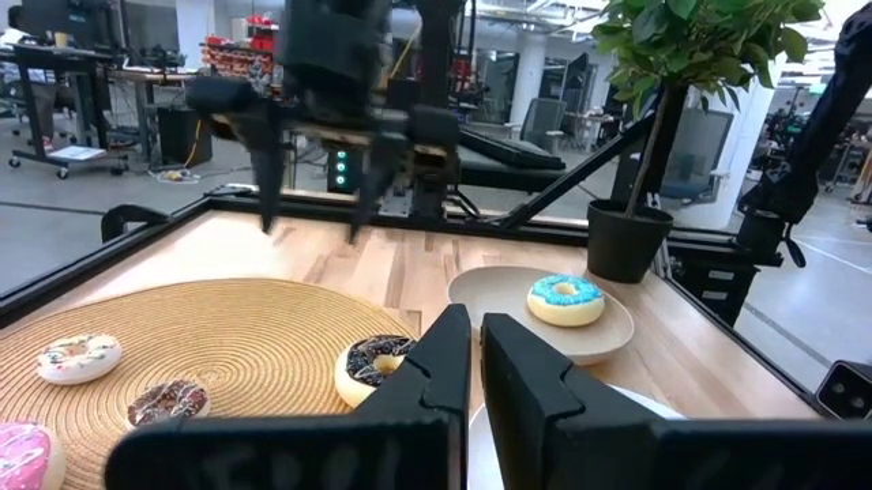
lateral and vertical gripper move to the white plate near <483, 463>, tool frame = right by 2 cm, then down by 20 cm
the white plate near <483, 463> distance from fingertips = 25 cm
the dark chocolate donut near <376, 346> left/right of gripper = left
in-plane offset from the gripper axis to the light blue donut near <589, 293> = right by 16 cm, then down by 16 cm
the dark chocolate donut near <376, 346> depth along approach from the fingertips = 22 cm
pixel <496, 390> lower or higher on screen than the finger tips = lower
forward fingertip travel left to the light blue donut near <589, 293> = 36 cm
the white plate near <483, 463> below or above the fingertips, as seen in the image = below
